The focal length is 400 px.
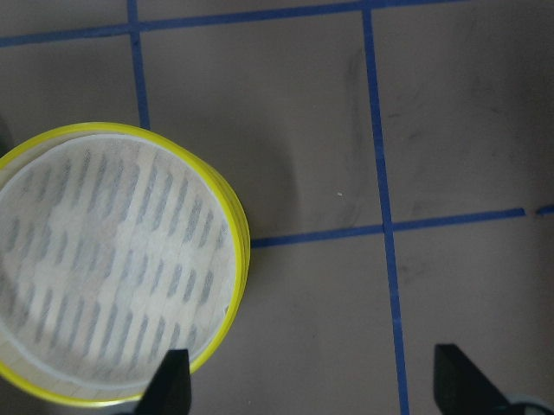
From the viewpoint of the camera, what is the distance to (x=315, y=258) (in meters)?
0.427

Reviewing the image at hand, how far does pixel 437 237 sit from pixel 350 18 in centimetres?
25.1

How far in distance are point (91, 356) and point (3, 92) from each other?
283 millimetres

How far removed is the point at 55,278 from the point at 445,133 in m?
0.400

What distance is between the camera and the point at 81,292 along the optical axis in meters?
0.334

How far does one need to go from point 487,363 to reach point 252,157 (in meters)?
0.343

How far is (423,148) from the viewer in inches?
16.84

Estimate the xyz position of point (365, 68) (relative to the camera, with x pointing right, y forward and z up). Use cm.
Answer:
(8.8, 42.2, 14.4)

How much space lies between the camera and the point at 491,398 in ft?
0.361

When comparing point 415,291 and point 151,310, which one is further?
point 415,291

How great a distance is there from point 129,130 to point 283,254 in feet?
0.666

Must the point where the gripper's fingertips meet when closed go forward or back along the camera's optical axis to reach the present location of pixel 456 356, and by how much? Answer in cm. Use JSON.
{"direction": "back", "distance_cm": 2.6}

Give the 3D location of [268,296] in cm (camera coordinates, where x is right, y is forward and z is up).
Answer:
(-1.4, 42.7, -9.7)

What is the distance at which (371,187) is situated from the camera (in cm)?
42.7

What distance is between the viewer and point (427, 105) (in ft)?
1.398

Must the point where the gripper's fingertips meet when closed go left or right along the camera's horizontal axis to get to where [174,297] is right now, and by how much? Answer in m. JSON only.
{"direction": "left", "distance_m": 0.101}

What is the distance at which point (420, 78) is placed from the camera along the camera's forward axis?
42.5cm

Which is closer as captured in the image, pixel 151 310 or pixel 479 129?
pixel 151 310

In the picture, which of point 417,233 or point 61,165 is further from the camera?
point 417,233

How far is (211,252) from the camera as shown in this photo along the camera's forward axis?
335 mm

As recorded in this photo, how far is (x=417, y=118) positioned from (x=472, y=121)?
6.0cm

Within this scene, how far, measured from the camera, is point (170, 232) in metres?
0.334

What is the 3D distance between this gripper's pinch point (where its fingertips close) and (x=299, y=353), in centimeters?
28.9

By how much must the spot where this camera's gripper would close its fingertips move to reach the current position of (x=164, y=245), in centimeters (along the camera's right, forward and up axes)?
(-11.0, 17.5, 2.6)

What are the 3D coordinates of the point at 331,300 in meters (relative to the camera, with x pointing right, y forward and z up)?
(0.053, 0.430, -0.103)
